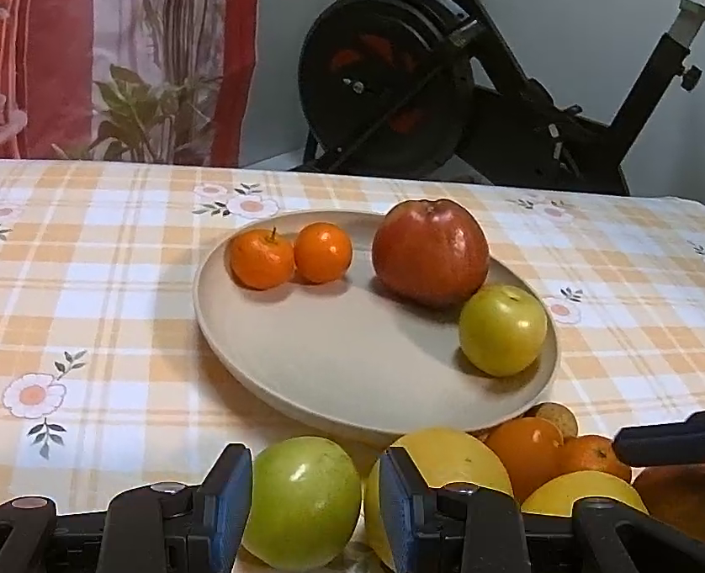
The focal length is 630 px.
Operator: Between the red apple at <431, 252> and the yellow-green apple at <502, 329>, how far is it? (Unit: inches)
Robot: 2.5 inches.
Operator: Is distance camera to the yellow-green apple at <502, 329> smaller than 6 inches? Yes or no?
Robot: No.
Operator: is the exercise bike at <494, 62> closer than 30 inches to the camera
Yes or no?
Robot: No.
Operator: Find the distance between the point at <138, 289> and the brown pear at <704, 508>. (Unit: inches)
Robot: 12.1 inches.
Operator: How far away does the point at <52, 180> sit from the point where this was shot? (Unit: inches)
Robot: 17.4 inches.
Operator: What's the as-the-crow-flies distance from the exercise bike at <494, 62> to the point at <301, 479>? (Unit: inches)
Robot: 48.8 inches.
Operator: Distance from camera: which is greater, the red apple at <431, 252> or the brown pear at <704, 508>?
Robot: The red apple.
Operator: Do you think the green apple at <304, 504> or the beige plate at <325, 365> is closer to the camera?
Robot: The green apple.
